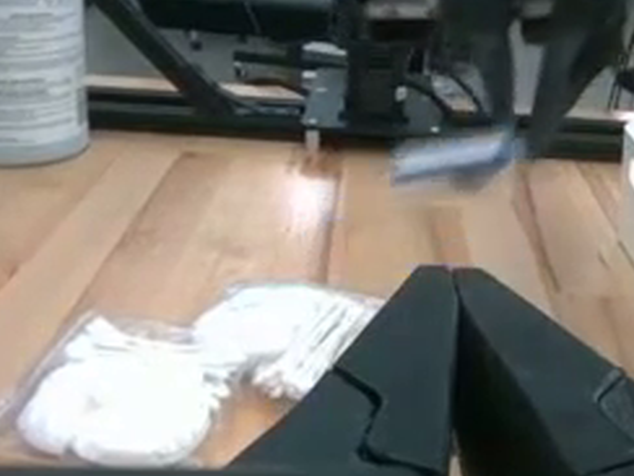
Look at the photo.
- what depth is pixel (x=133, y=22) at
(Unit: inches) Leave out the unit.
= 28.2
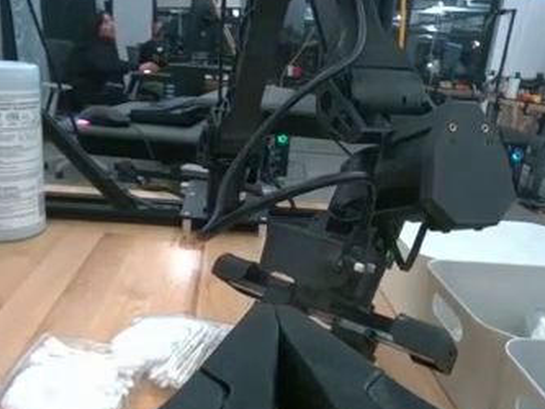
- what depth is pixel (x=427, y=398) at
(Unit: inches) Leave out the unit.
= 15.9
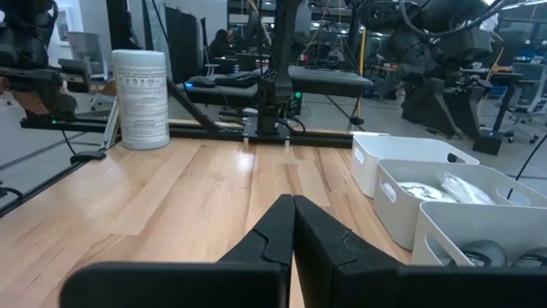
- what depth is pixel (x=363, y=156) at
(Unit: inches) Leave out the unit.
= 19.8
